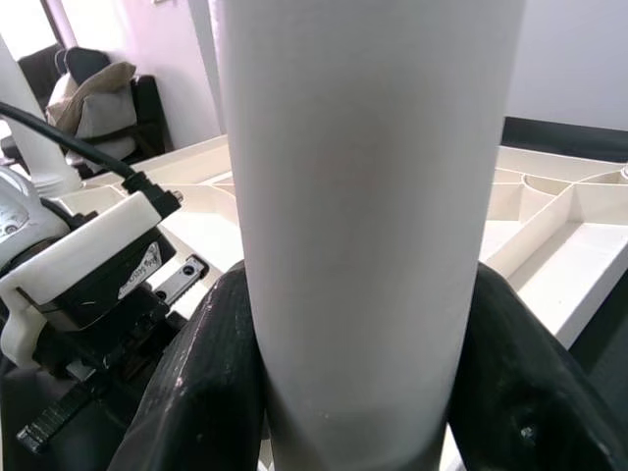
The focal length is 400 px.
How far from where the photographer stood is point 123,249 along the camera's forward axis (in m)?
0.137

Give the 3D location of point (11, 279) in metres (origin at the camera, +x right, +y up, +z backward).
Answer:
(-0.094, -0.015, -0.122)

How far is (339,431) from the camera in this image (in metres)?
0.060

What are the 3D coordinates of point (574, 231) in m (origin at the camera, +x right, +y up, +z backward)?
(0.189, -0.001, -0.284)

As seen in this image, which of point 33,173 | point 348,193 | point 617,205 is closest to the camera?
point 348,193

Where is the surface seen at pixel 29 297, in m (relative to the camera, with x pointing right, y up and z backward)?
(-0.089, -0.022, -0.124)

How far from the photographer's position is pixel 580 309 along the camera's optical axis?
192 millimetres

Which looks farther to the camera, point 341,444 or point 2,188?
point 2,188

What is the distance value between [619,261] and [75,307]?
0.259 metres

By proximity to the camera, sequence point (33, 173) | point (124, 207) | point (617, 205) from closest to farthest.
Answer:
point (124, 207), point (617, 205), point (33, 173)

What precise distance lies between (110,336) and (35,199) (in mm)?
78

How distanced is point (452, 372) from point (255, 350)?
3.1 centimetres

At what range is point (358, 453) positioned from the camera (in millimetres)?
62

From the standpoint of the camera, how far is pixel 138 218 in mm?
142

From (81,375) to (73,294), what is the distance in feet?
0.200

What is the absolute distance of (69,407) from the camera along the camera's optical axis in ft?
0.556

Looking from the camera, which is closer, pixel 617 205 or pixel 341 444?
pixel 341 444

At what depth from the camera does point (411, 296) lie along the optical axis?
54mm

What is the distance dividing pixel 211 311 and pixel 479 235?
43 millimetres

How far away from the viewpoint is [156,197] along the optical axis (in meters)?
0.152

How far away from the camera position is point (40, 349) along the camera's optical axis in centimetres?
16.7

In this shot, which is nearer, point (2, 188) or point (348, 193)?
point (348, 193)

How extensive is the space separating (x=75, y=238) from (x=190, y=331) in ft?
0.294
